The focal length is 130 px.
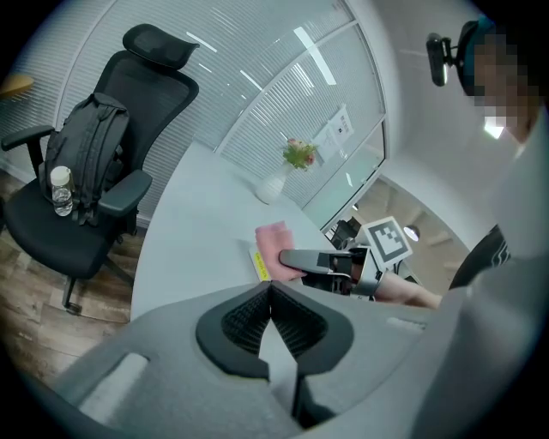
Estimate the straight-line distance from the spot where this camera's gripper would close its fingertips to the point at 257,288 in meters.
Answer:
0.028

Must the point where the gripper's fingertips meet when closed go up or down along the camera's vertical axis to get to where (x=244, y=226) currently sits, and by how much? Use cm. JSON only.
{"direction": "up", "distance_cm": 3.1}

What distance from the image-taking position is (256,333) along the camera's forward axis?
0.079 meters

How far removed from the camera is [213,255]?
17.9cm

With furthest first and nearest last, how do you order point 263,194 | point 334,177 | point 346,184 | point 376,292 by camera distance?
point 346,184, point 334,177, point 263,194, point 376,292

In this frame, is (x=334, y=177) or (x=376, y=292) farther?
(x=334, y=177)

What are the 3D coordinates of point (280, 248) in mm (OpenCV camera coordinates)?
(10, 52, 215)

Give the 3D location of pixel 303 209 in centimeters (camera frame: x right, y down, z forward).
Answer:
(35.9, -9.8, 156.0)

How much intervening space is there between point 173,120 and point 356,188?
2.496 metres

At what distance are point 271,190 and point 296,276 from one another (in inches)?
16.25

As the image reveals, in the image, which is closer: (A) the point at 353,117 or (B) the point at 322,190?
(A) the point at 353,117

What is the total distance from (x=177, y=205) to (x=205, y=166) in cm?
29.7

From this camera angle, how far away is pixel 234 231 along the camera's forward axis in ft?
0.864

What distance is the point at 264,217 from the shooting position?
1.458ft

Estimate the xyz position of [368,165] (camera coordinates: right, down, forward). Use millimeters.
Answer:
(1573, -878, 1788)

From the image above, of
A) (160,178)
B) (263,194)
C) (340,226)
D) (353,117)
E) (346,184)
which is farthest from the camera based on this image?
(340,226)

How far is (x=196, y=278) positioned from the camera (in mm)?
134

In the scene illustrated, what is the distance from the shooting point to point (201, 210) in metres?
0.236

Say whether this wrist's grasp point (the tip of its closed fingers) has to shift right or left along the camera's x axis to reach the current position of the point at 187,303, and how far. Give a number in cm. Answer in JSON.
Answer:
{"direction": "left", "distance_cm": 5.9}

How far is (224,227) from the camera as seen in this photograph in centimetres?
24.9

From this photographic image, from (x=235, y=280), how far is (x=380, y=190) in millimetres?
4931

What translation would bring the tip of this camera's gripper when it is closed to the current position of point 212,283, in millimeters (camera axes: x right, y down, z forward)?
(-85, 30, 33)

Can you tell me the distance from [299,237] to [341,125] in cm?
119.9

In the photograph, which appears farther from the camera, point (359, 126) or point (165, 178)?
point (359, 126)

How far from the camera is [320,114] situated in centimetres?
85.6

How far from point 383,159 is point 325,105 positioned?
1.983 m

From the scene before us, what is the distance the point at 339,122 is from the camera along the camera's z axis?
965 millimetres
